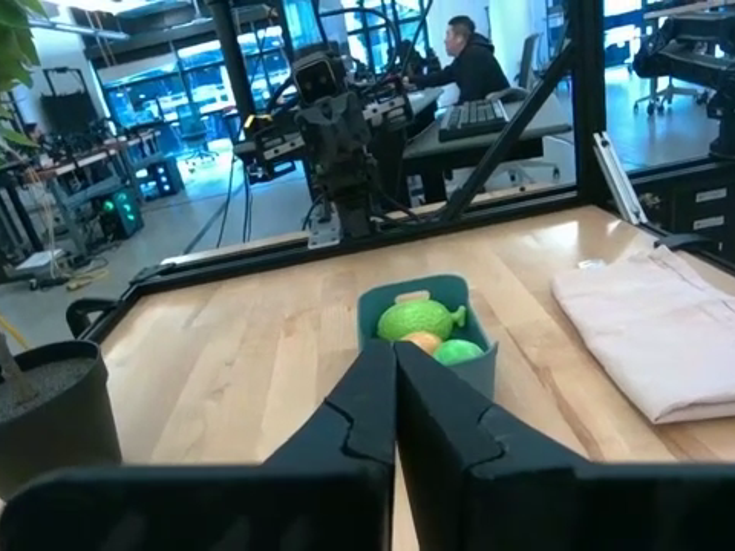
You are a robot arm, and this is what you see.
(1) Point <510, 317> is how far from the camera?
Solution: 50.9 cm
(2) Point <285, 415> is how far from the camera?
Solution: 42.8 cm
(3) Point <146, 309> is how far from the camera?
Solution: 72.3 cm
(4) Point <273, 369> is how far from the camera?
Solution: 50.1 cm
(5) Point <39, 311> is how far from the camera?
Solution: 317.4 cm
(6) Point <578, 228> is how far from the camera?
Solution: 69.1 cm
